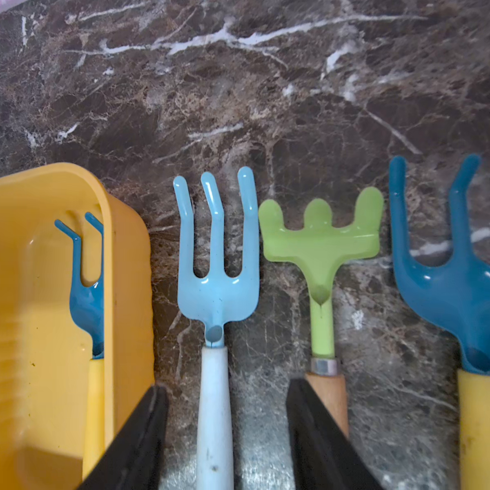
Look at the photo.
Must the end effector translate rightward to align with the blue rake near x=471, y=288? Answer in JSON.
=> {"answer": true}
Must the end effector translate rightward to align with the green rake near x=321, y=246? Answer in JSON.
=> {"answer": true}
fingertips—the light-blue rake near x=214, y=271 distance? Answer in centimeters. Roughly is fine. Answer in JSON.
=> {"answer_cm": 11}
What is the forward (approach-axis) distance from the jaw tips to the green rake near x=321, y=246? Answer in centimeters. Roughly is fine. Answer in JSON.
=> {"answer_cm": 10}
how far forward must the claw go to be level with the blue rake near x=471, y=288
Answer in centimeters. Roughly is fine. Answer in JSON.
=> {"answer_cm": 7}
